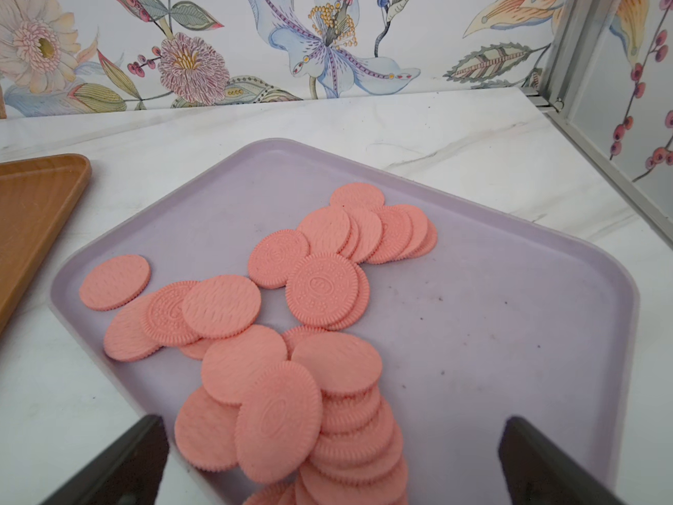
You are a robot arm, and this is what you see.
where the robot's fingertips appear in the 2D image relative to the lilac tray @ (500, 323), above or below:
below
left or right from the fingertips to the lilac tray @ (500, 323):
right
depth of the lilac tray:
19 cm
